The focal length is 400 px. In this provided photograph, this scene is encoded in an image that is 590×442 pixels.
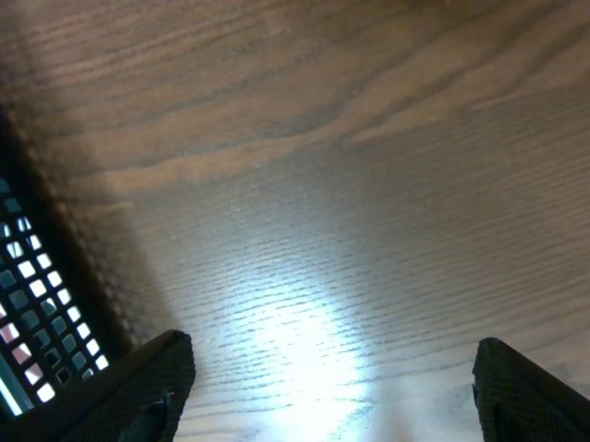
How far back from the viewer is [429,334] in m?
0.261

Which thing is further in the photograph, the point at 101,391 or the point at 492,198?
the point at 492,198

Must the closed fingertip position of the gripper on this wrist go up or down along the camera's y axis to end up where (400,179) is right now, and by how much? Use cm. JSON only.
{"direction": "up", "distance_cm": 6.0}

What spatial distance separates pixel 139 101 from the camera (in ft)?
0.806

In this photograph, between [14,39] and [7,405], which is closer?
[14,39]

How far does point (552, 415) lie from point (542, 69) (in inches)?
8.58

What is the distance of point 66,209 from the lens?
26.8cm

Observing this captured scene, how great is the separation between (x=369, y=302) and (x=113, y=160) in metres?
0.185

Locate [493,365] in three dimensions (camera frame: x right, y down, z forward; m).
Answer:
(0.043, 0.031, 0.082)

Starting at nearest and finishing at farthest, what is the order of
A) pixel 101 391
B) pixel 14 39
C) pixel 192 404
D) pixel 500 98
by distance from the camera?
pixel 101 391 < pixel 500 98 < pixel 14 39 < pixel 192 404

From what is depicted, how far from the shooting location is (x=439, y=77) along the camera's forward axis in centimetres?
22.2

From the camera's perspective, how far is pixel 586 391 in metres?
0.257

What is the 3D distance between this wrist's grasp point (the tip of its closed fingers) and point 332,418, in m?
0.219

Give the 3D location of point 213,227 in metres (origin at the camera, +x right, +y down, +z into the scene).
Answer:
(-0.051, 0.004, 0.260)

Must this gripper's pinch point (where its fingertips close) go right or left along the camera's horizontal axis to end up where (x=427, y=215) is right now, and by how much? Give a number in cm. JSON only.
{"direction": "right", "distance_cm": 7.4}

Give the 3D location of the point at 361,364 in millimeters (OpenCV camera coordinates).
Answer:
(47, 99, 272)

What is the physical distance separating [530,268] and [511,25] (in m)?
0.146

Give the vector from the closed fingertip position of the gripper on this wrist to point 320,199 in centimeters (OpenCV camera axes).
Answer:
(0.8, -4.8, 15.3)

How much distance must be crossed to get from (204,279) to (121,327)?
7.1 centimetres

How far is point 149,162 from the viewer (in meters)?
0.254

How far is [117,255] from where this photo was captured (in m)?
0.272

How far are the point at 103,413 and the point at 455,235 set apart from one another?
0.729ft

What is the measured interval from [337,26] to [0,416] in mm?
350

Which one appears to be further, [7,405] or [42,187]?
[7,405]

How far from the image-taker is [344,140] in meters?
0.237

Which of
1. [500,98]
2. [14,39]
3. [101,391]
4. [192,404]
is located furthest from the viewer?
[192,404]

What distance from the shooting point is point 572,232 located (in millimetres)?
233
